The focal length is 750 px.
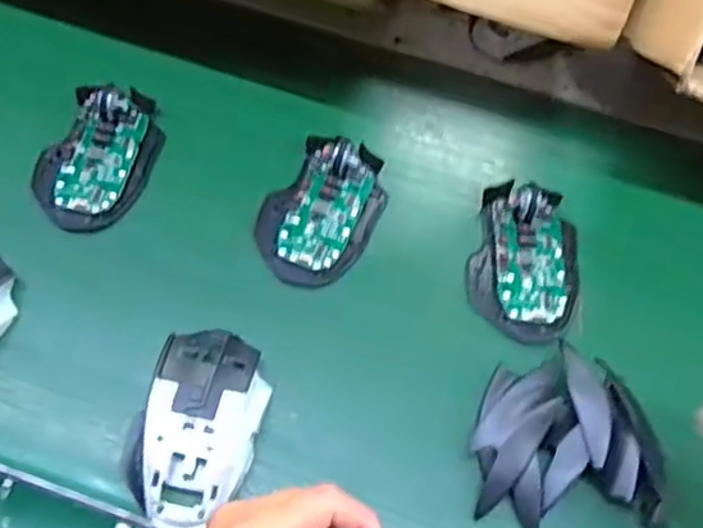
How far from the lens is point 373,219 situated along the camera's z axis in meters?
0.515

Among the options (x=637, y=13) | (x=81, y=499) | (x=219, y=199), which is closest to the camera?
(x=81, y=499)

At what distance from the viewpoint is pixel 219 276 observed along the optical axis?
0.659 m

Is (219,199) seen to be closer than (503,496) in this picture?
No

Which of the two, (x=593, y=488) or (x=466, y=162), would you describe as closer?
(x=593, y=488)

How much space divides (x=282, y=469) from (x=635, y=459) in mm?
204

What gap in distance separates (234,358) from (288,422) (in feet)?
0.171

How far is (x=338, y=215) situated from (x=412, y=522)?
0.669 ft

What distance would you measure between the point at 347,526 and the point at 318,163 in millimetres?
258

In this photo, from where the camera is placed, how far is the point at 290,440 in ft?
1.465

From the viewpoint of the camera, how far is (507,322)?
491mm

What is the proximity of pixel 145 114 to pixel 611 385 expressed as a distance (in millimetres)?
362

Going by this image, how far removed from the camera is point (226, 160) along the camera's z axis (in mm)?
635

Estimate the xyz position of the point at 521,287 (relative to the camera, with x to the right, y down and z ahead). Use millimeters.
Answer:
(112, 16, 497)

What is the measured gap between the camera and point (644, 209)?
560mm

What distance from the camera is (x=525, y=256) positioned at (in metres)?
0.510

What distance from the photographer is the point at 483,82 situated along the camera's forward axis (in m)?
0.605

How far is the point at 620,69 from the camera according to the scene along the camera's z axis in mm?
614

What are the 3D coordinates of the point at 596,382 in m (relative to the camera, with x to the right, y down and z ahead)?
(0.146, 0.072, 0.452)

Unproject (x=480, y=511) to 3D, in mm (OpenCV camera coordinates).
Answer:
(74, 142, 426)

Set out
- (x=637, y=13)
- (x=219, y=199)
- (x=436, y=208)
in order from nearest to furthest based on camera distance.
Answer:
(x=637, y=13)
(x=436, y=208)
(x=219, y=199)

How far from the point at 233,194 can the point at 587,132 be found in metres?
0.295

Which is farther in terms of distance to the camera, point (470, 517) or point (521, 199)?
point (521, 199)
